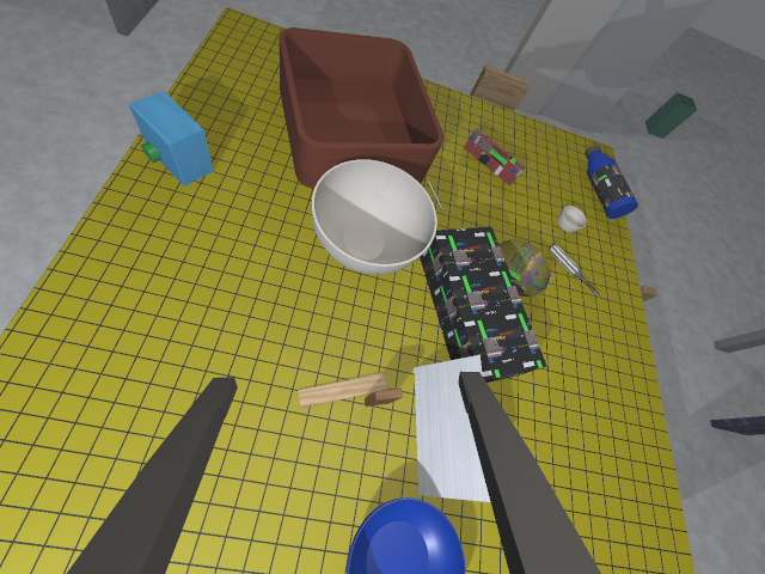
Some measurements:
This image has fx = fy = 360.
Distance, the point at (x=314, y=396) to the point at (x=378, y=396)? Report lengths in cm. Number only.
9

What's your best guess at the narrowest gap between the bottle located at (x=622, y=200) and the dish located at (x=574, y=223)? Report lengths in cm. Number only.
7

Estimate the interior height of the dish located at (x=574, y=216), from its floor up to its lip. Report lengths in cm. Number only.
2

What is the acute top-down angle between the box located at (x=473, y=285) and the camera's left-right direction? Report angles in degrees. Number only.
77

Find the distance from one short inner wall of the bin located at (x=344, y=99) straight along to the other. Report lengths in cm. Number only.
24

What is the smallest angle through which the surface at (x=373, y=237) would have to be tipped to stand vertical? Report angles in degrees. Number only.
89

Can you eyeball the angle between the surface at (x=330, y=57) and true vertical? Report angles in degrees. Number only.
0

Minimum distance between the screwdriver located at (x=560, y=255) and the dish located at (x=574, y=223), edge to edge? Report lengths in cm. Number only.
6

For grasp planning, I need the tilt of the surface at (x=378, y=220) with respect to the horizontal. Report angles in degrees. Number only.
37

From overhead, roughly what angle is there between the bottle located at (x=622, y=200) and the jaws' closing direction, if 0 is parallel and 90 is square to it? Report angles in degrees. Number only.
82

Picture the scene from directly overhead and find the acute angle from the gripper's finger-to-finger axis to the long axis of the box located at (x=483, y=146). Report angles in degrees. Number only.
42

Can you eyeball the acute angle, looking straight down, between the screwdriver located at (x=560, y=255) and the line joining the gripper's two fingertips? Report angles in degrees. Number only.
52

